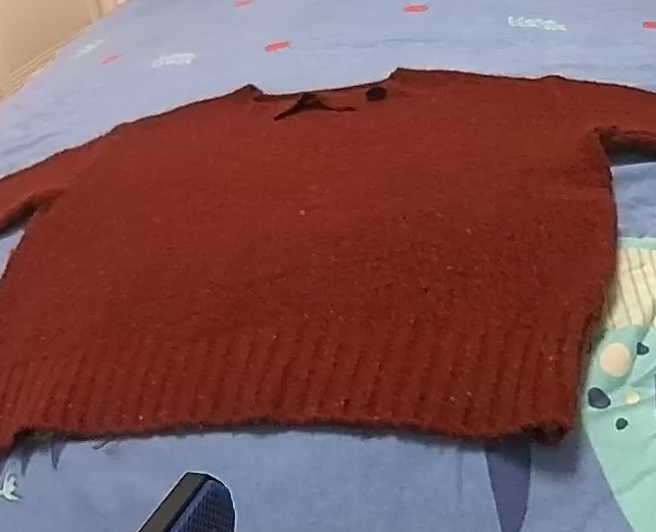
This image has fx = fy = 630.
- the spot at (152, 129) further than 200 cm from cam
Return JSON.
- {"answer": false}
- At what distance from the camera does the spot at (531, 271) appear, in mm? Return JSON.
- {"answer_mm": 360}
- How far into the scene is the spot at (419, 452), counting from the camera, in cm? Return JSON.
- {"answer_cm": 30.0}
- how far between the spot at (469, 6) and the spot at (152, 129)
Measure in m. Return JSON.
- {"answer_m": 0.573}
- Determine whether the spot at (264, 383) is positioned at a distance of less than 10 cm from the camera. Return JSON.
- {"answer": false}
